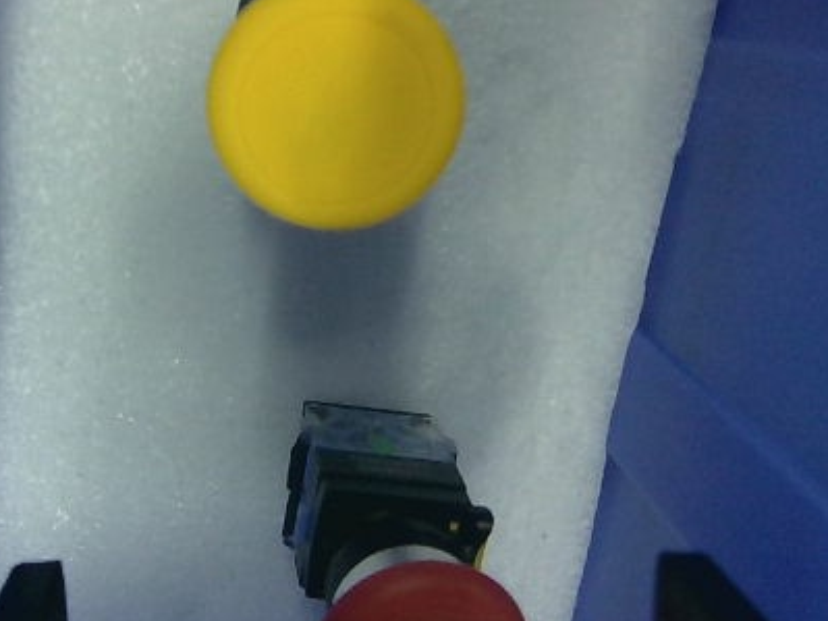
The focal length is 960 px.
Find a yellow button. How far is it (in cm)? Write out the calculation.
Pixel: (335, 90)
Endpoints: (208, 102), (461, 102)
Apparent span = 461 - 208 = 253 px
Actual span ≈ 3.7 cm
Distance from the camera = focal length * actual span / apparent span = 960 * 3.7 / 253 = 14.0 cm
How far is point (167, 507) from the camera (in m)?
0.244
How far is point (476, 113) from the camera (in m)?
0.221
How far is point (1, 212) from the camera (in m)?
0.224
